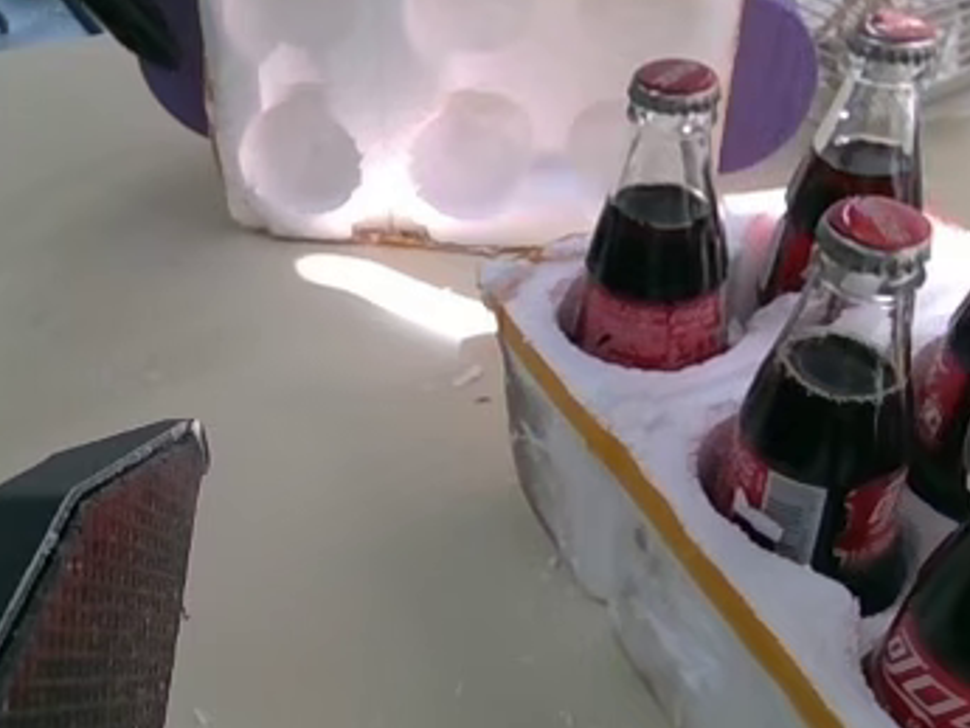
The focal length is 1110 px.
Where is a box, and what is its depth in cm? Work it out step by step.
Pixel: (459, 57)
Opposite edges: (206, 53), (735, 53)
Span in the image = 735 − 206 = 529 px
Physical span ≈ 25.0 cm
Depth = focal length × physical span ÷ span in the image = 1110 × 25.0 ÷ 529 = 52.5 cm
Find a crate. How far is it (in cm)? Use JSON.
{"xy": [780, 704], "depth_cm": 28.4}
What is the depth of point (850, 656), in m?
0.274
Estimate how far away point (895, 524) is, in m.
0.314
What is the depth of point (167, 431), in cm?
9.5
